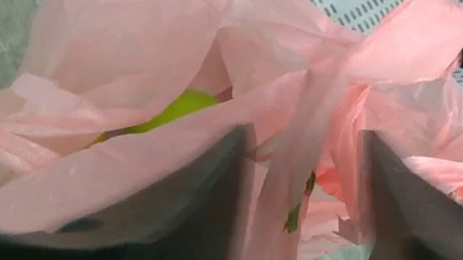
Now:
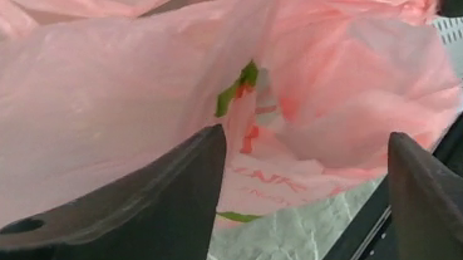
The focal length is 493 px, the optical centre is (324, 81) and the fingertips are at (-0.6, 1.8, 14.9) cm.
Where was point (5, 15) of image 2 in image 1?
[12, 150]
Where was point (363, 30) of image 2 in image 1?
[392, 94]
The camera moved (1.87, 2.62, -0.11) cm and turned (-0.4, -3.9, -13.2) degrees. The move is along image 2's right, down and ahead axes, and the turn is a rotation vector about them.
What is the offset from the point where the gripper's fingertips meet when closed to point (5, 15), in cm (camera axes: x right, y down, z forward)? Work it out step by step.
Match in image 1: (12, 150)
Lens distortion: small
With the camera's turn undone = (12, 150) rotated by (0.4, 3.9, 13.2) degrees = (50, 77)
Disparity in y = 77 - 15 = 62 px
Pixels from centre = 77 - 81 = -4 px
Depth = (focal length * move down - pixels from centre * move ahead) / disparity = (493 * 2.62 - (-4) * (-0.11)) / 62 = (1291.66 - 0.44) / 62 = 1291.22 / 62 = 20.8 cm
Right of the camera = (x - centre x) * depth / focal length = (5 - 324) * 20.8 / 493 = -13.5 cm
Down from the camera = (y - centre y) * depth / focal length = (15 - 81) * 20.8 / 493 = -2.8 cm
From the fingertips = (right, down, depth) - fingertips = (-13.5, -2.8, 20.8) - (-0.6, 1.8, 14.9) = (-12.9, -4.6, 5.9) cm
Would closing now pinch that exact spot? no
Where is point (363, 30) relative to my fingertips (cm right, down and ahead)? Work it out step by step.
Match in image 1: (392, 94)
Lens distortion: small
With the camera's turn undone = (392, 94) rotated by (0.4, 3.9, 13.2) degrees = (422, 110)
Disparity in y = 110 - 30 = 80 px
Pixels from centre = 110 - 81 = 29 px
Depth = (focal length * move down - pixels from centre * move ahead) / disparity = (493 * 2.62 - 29 * (-0.11)) / 80 = (1291.66 - (-3.19)) / 80 = 1294.85 / 80 = 16.2 cm
Right of the camera = (x - centre x) * depth / focal length = (363 - 324) * 16.2 / 493 = 1.3 cm
Down from the camera = (y - centre y) * depth / focal length = (30 - 81) * 16.2 / 493 = -1.7 cm
From the fingertips = (right, down, depth) - fingertips = (1.3, -1.7, 16.2) - (-0.6, 1.8, 14.9) = (1.9, -3.5, 1.3) cm
Would closing now pinch that exact spot? no
